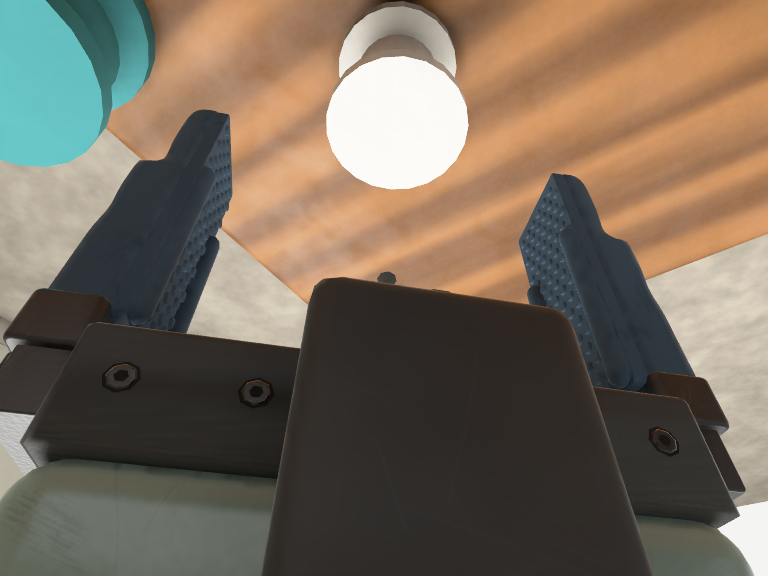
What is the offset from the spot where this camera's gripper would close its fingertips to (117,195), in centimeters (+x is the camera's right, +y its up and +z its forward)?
(-5.8, -1.3, -4.8)

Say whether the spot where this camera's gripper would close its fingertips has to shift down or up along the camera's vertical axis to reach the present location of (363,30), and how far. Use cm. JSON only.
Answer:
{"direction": "up", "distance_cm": 9.1}

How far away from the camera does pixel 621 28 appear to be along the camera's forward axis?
0.246 metres

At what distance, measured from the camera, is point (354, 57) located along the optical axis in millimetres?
246

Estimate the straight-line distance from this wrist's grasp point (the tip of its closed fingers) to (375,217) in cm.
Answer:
17.7

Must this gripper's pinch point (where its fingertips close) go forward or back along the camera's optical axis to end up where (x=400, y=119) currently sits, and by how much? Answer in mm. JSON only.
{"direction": "forward", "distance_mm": 53}

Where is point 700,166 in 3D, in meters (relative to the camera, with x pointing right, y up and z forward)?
(0.190, 0.073, 0.299)

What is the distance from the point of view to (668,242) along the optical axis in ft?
1.117

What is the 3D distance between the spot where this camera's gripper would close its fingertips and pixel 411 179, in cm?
7.7

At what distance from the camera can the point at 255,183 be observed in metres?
0.314

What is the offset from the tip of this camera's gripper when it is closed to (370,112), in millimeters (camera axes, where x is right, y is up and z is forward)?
(-7, 40, 52)

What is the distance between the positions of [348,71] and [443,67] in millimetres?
38

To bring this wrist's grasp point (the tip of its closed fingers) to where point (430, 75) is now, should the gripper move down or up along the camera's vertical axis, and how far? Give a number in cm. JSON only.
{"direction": "up", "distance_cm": 5.1}

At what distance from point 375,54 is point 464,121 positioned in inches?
1.76

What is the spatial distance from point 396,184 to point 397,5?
0.281 feet

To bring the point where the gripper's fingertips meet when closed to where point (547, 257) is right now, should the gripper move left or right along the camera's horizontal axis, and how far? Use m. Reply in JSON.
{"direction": "right", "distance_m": 0.046}

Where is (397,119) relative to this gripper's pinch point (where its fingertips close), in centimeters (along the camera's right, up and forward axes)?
(0.4, 3.8, 5.3)

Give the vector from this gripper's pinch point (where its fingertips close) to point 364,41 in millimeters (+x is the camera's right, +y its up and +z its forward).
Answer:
(-11, 86, 86)

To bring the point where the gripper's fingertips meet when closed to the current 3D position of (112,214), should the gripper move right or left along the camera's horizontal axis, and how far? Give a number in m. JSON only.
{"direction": "left", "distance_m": 0.057}

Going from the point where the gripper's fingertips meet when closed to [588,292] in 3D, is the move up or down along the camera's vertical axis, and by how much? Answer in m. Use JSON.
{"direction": "down", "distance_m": 0.033}
